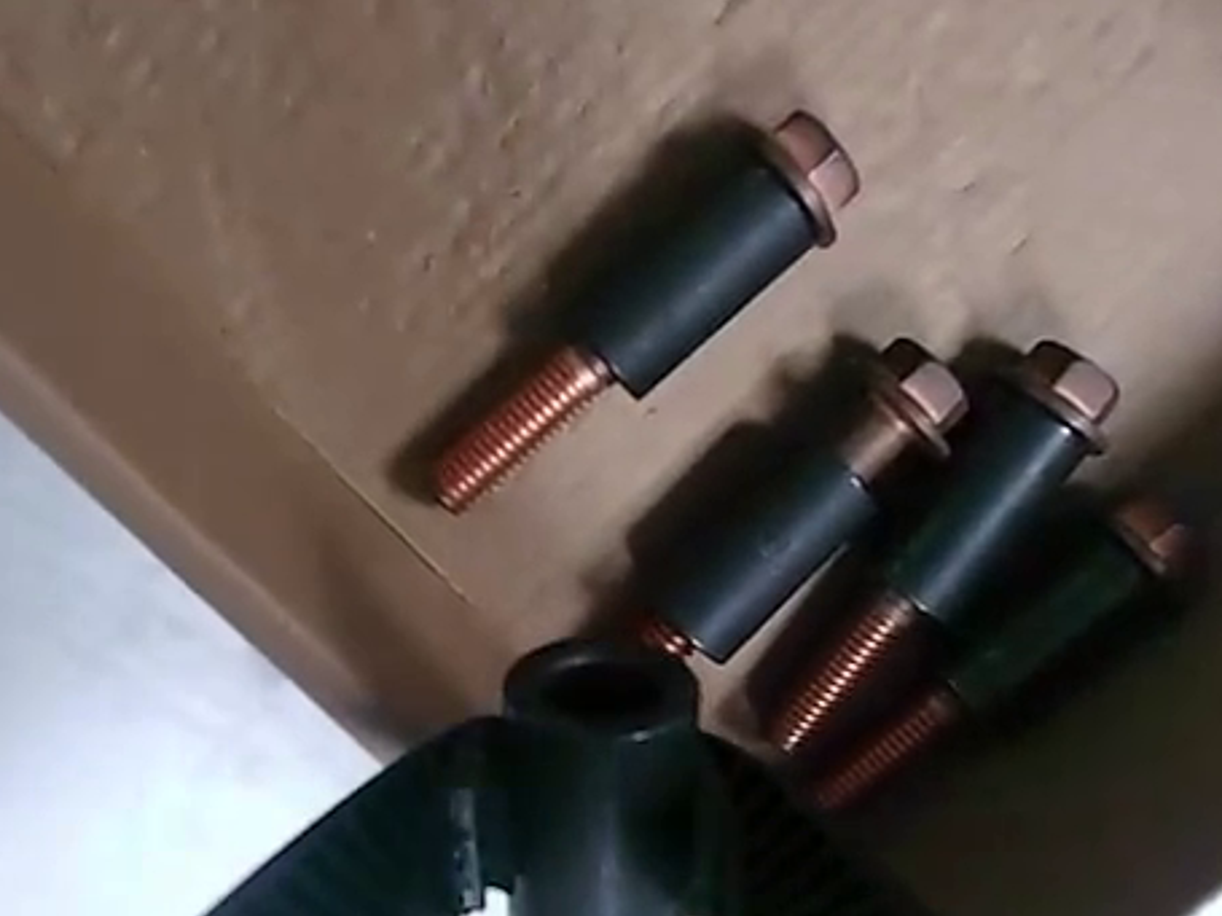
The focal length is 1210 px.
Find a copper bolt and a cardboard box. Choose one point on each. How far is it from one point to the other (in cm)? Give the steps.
Copper bolt: pixel (570, 380), depth ≈ 17.2 cm
Cardboard box: pixel (229, 210), depth ≈ 17.0 cm
Difference across the image ≈ 5.3 cm
Depth difference = 17.2 - 17.0 = 0.2 cm
Total distance = sqrt(difference across the image^2 + depth difference^2) = sqrt(5.3^2 + 0.2^2) = 5.3 cm
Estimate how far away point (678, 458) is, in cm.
18.7
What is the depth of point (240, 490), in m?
0.15
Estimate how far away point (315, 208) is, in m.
0.17
